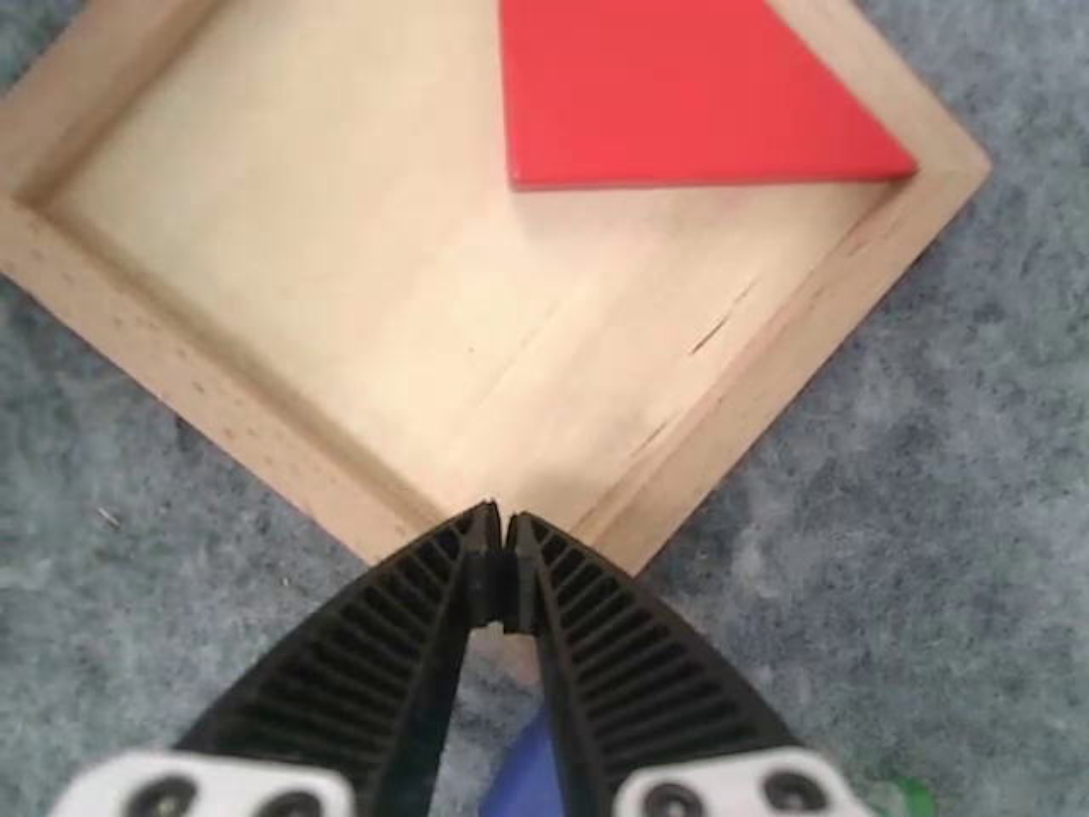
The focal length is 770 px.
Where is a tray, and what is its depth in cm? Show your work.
Position in the image: (188, 383)
Edges: (19, 285), (890, 285)
Size in pixels = 890 - 19 = 871 px
Actual size ~ 14.1 cm
Depth = focal length * actual size / size in pixels = 770 * 14.1 / 871 = 12.5 cm
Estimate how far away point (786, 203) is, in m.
0.137
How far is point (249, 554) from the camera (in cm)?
13.3
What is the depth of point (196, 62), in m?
0.123
